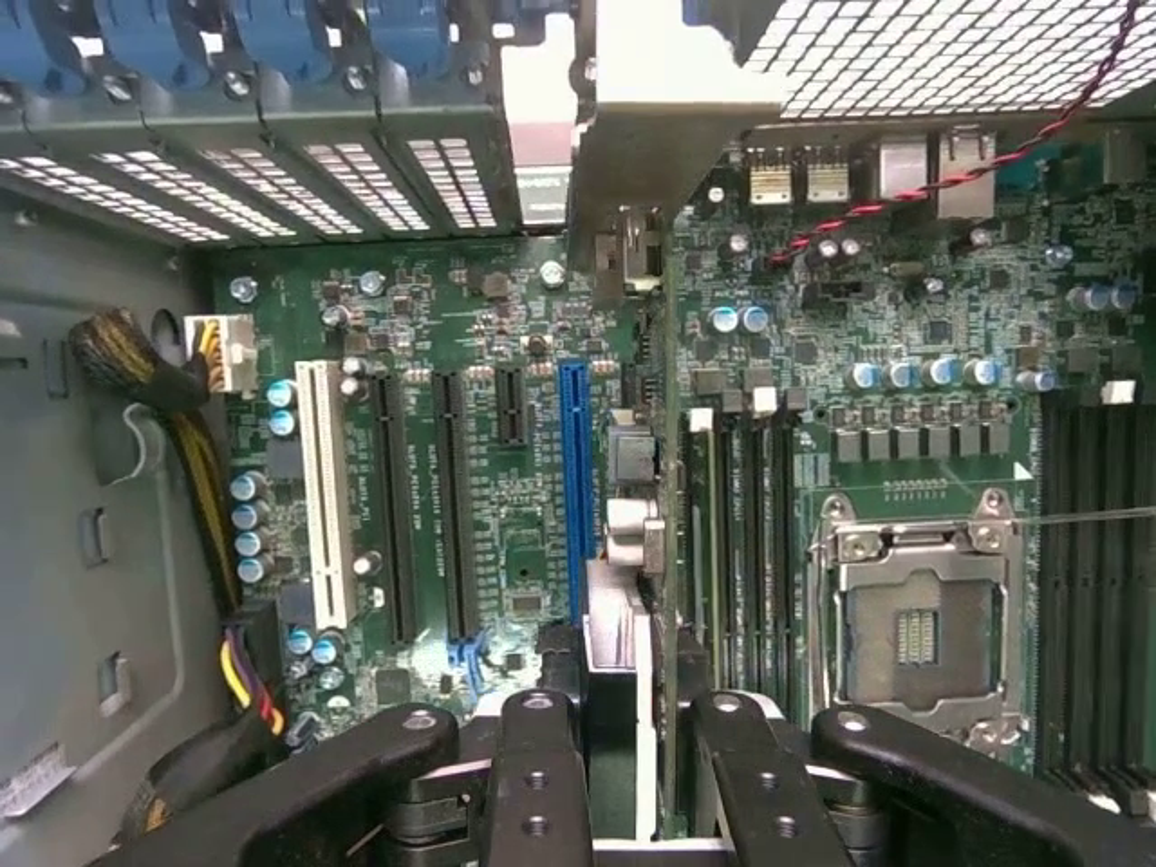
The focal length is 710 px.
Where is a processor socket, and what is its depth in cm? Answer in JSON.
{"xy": [922, 624], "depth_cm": 24.5}
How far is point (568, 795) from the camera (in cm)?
8.2
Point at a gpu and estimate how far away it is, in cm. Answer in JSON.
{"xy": [624, 524], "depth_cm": 13.0}
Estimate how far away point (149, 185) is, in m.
0.156
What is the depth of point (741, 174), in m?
0.223
